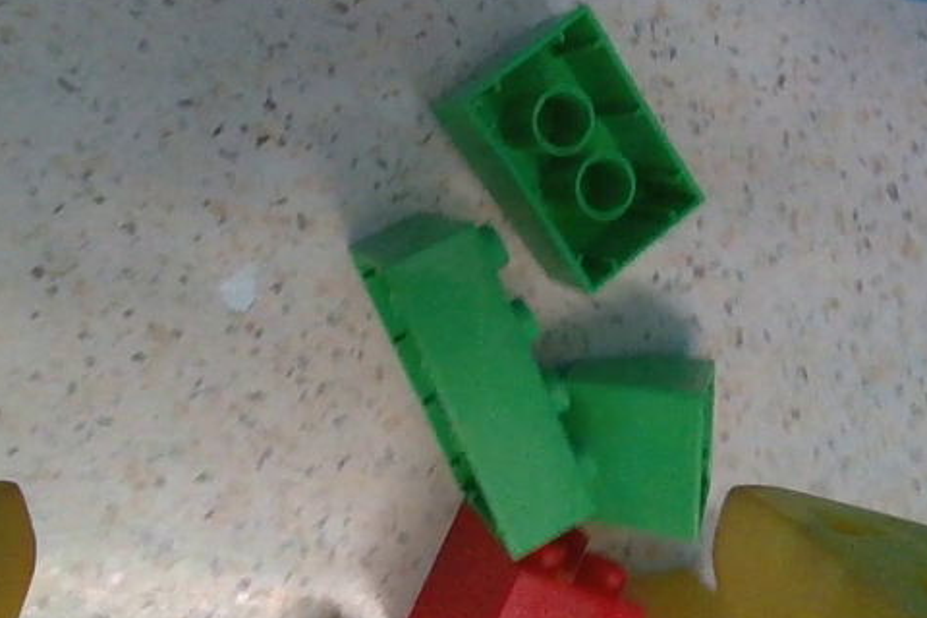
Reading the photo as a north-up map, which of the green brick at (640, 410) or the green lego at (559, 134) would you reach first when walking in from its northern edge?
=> The green lego
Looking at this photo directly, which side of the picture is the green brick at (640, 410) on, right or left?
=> Right
